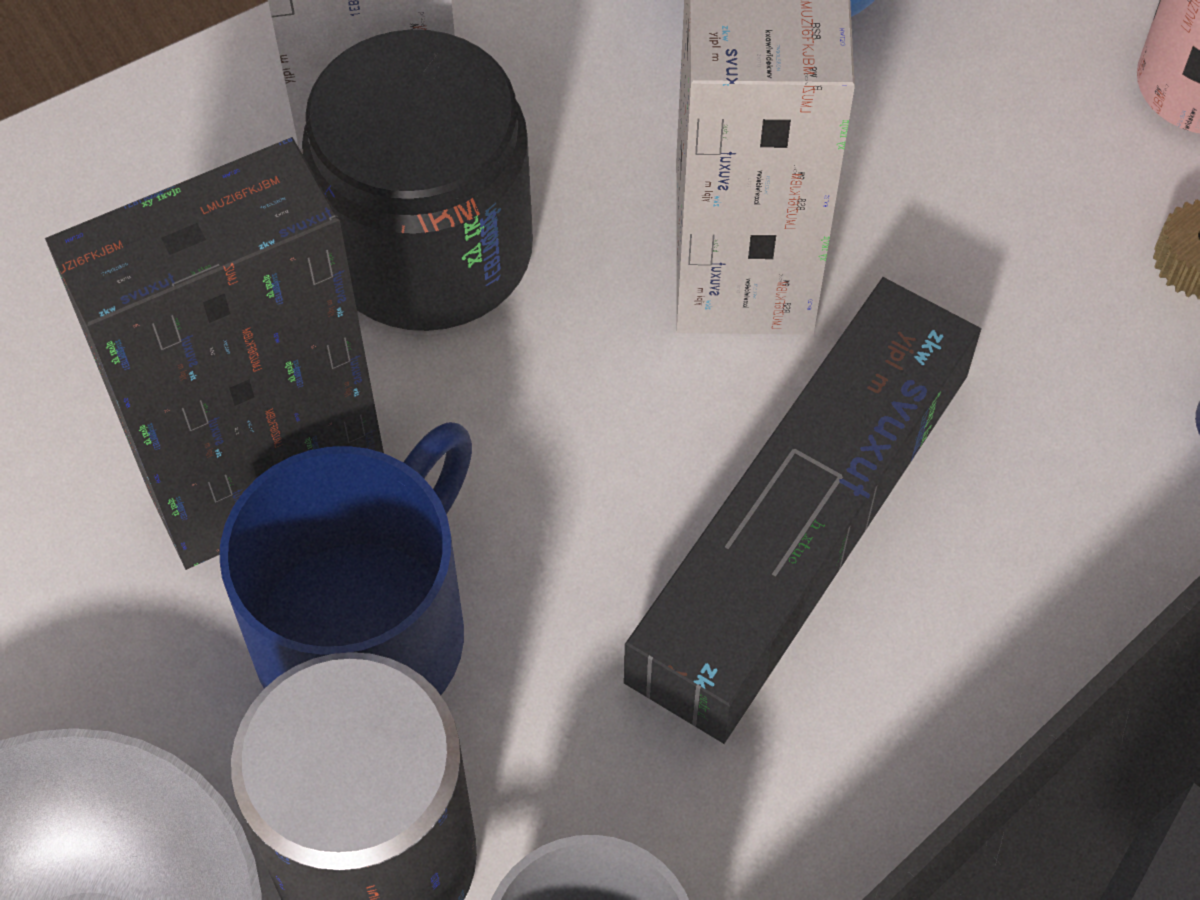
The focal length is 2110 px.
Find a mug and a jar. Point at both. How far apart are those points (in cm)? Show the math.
Mug: pixel (350, 558), depth: about 82.9 cm
Jar: pixel (423, 176), depth: about 80.3 cm
Offset in the image plane: about 15.0 cm
Depth offset = 82.9 - 80.3 = 2.6 cm
Distance = sqrt(offset in the image plane^2 + depth offset^2) = sqrt(15.0^2 + 2.6^2) = 15.2 cm
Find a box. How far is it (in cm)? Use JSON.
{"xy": [759, 160], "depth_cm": 77.7}
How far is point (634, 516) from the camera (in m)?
0.842
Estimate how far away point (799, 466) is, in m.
0.808
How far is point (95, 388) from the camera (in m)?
0.871
